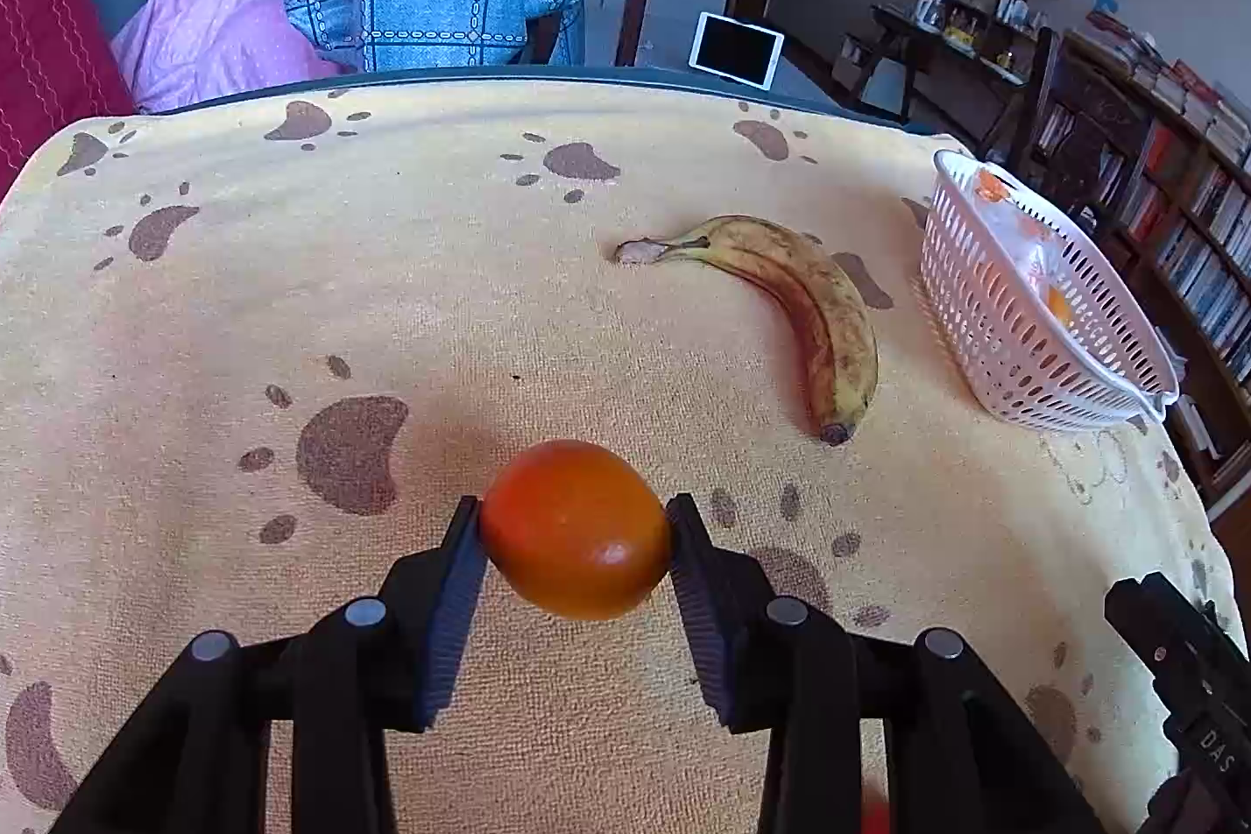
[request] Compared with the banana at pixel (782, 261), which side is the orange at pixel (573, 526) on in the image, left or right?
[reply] left
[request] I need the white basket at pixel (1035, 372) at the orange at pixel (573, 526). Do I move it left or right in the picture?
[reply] left
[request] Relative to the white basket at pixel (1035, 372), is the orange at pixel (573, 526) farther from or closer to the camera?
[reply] closer
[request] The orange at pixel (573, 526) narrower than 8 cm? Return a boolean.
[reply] True
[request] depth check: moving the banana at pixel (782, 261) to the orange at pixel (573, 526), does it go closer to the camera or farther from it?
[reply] closer
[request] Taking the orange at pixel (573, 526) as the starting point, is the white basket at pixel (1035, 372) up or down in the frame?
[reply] up
